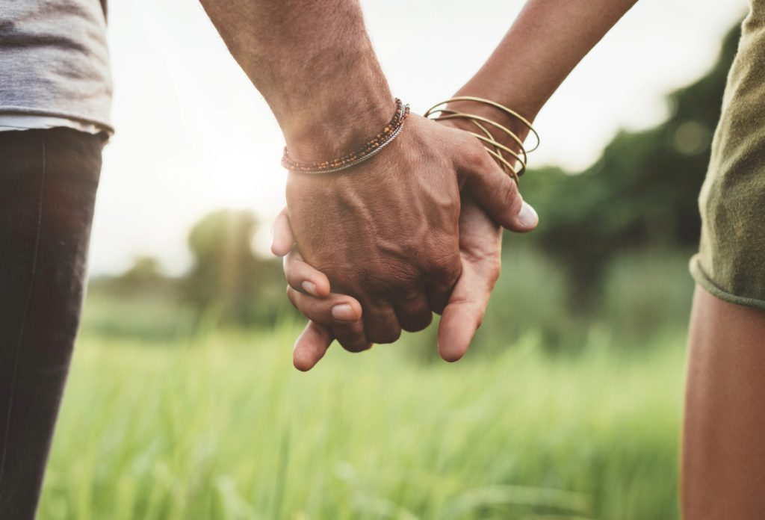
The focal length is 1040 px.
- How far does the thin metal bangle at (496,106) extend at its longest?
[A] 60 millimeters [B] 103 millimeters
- A
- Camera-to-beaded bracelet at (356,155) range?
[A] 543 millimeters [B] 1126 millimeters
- A
